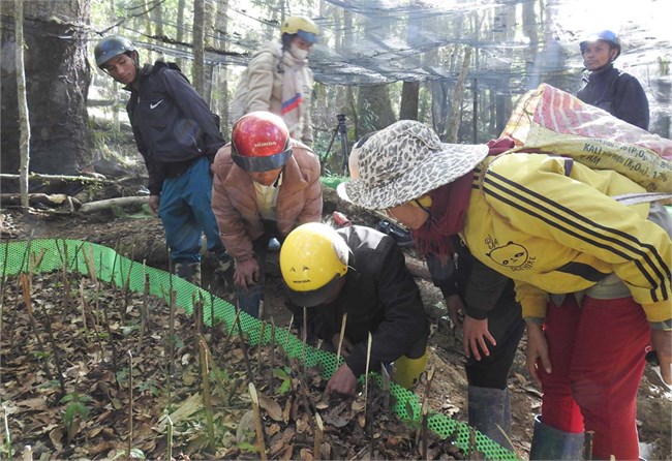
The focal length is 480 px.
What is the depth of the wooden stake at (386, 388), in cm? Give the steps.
Edge pixels: (385, 365), (387, 410)
Actual span ≈ 19.2 cm
Span in pixels = sqrt((387 - 385)^2 + (410 - 365)^2) = 45 px
Depth = focal length * actual span / span in pixels = 480 * 19.2 / 45 = 204.8 cm
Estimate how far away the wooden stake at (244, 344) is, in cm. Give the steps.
Edge pixels: (237, 311), (253, 384)
Actual span ≈ 33.0 cm
Span in pixels = sqrt((253 - 237)^2 + (384 - 311)^2) = 75 px
Depth = focal length * actual span / span in pixels = 480 * 33.0 / 75 = 211.2 cm
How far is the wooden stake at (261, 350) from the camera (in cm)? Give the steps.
Edge pixels: (263, 320), (258, 374)
Actual span ≈ 26.4 cm
Span in pixels = sqrt((263 - 258)^2 + (374 - 320)^2) = 54 px
Depth = focal length * actual span / span in pixels = 480 * 26.4 / 54 = 234.7 cm
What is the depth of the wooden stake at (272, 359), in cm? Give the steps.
Edge pixels: (272, 317), (271, 393)
Actual span ≈ 35.3 cm
Span in pixels = sqrt((272 - 271)^2 + (393 - 317)^2) = 76 px
Depth = focal length * actual span / span in pixels = 480 * 35.3 / 76 = 222.9 cm
